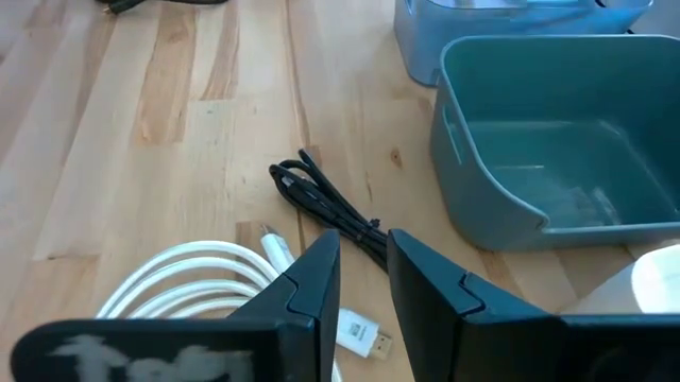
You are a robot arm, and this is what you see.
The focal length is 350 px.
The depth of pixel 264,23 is 0.38 metres.
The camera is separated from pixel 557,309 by 0.22 metres.
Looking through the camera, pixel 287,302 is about 0.06 metres away.
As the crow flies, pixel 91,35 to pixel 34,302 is 0.28 metres.
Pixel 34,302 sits 0.21 metres from the camera.
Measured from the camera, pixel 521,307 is 0.06 metres away.
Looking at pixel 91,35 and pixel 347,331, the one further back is pixel 91,35.
